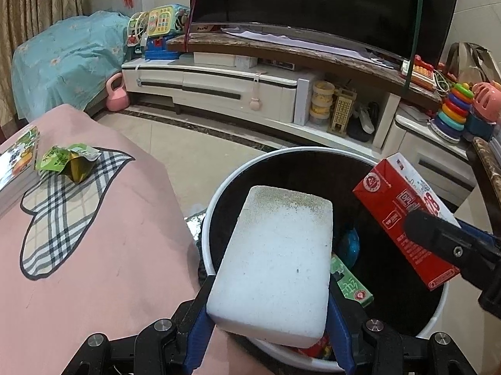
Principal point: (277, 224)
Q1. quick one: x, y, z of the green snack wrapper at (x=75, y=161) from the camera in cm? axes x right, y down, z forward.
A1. (-21.5, -6.5, 19.8)

